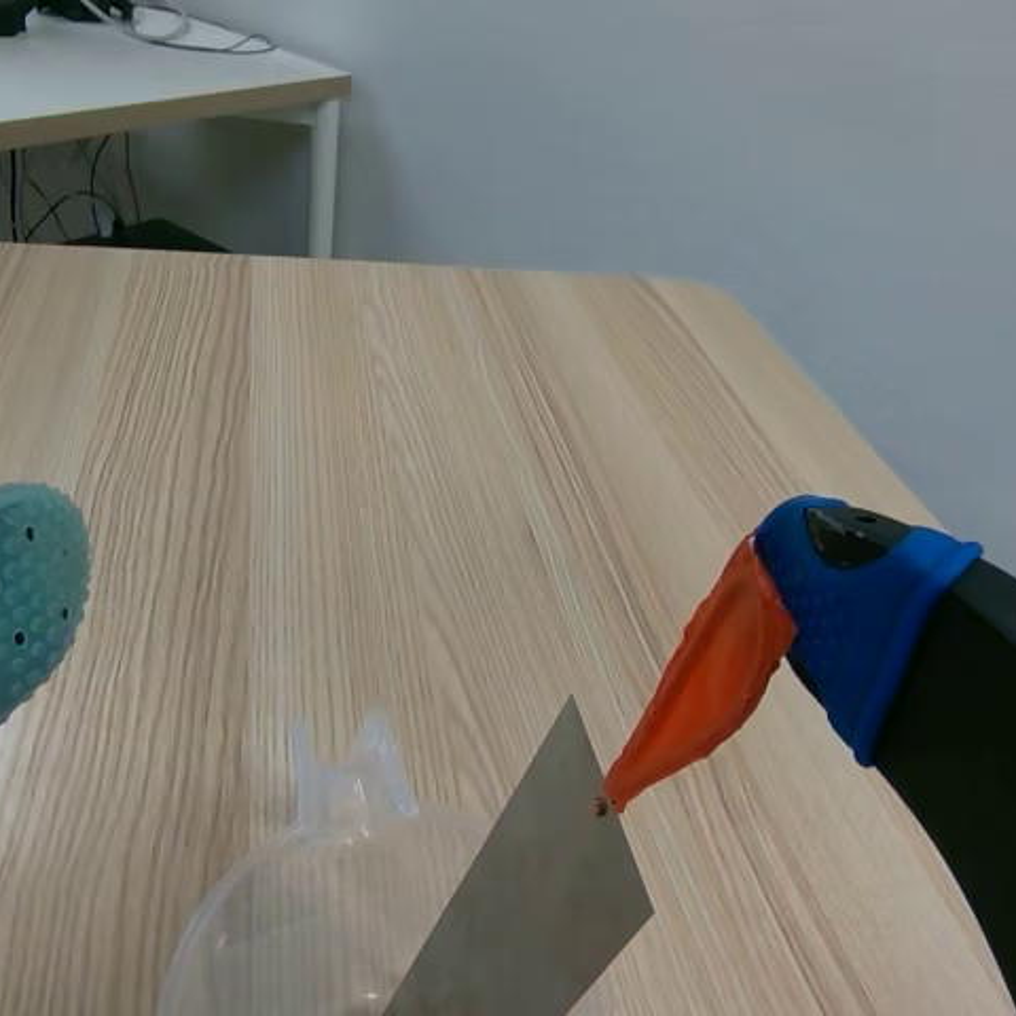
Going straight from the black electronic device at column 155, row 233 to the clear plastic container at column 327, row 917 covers 1092 millimetres.
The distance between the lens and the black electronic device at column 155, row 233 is 1135 millimetres.
